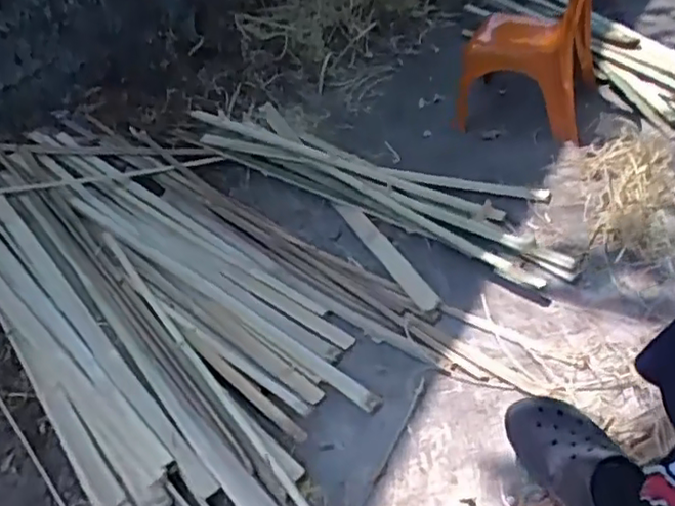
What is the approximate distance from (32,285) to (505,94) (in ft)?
4.441

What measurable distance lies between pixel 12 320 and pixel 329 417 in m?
0.608

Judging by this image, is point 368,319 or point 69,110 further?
point 69,110

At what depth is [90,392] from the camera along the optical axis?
1.075m

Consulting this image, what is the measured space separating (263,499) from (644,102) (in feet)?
4.537

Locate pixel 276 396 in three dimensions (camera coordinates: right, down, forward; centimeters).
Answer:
(-9.7, 22.6, 106.1)

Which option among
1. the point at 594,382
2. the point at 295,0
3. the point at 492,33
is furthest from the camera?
the point at 295,0

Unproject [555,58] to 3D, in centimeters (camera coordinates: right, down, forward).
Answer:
(51.9, -46.2, 157.0)

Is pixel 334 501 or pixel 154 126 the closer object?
pixel 334 501

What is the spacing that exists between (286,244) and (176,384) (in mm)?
416

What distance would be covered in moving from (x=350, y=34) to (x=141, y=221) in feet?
3.515

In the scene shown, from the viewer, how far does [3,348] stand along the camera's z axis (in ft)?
3.877

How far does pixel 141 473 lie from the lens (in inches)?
37.88

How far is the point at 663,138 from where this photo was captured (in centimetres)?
154.2

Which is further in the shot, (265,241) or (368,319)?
(265,241)

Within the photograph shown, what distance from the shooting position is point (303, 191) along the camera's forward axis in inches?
61.17

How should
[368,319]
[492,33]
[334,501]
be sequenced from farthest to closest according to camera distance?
[492,33] > [368,319] > [334,501]

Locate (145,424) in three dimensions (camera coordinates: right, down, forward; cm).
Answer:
(-29.0, 25.9, 102.1)

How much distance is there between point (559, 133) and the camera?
62.44 inches

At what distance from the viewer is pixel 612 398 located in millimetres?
1019

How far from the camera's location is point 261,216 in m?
1.466

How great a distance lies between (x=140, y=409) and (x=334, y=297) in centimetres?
39.4

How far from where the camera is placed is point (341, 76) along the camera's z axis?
6.839 ft
